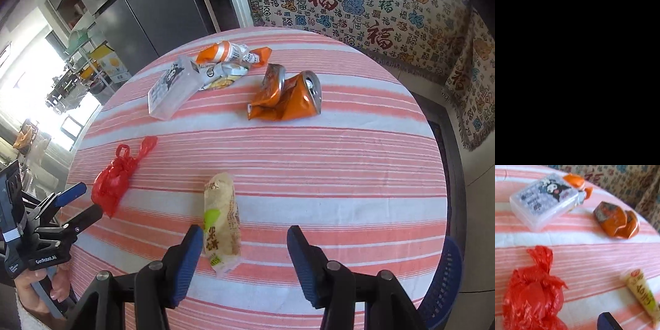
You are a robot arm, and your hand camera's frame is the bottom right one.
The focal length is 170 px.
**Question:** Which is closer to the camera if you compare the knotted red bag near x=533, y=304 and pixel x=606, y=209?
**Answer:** the knotted red bag near x=533, y=304

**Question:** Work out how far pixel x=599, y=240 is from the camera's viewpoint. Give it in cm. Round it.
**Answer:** 29cm

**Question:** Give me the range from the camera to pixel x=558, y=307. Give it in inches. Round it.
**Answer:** 5in

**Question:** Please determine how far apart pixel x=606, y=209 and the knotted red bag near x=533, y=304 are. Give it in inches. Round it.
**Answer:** 10in

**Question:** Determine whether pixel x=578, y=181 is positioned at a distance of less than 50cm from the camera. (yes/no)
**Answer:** yes

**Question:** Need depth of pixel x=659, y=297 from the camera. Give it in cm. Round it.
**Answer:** 26cm

